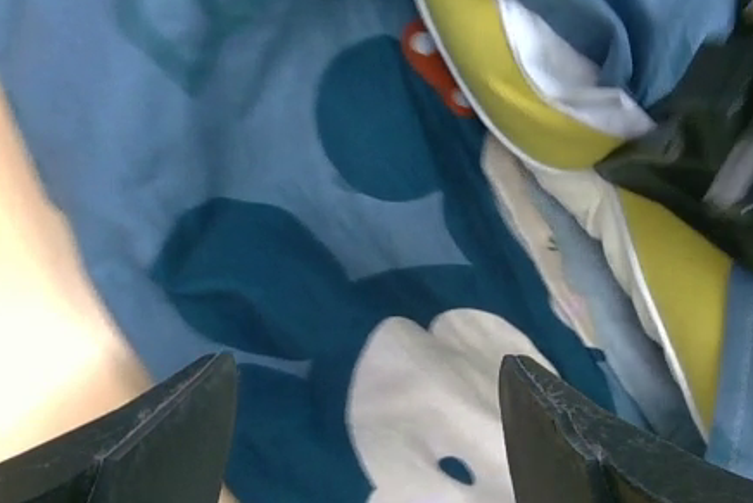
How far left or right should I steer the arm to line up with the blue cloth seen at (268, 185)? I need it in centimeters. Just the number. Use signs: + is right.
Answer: -3.9
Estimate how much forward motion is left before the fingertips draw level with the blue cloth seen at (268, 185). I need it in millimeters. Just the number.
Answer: 104
